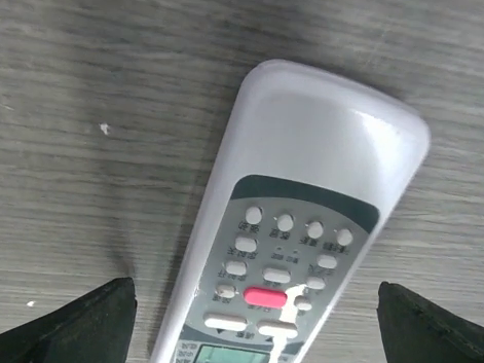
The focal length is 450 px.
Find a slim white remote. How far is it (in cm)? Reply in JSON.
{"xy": [325, 145], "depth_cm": 11.6}
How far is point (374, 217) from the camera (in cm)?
13.1
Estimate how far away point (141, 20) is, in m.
0.11
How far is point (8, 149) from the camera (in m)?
0.12
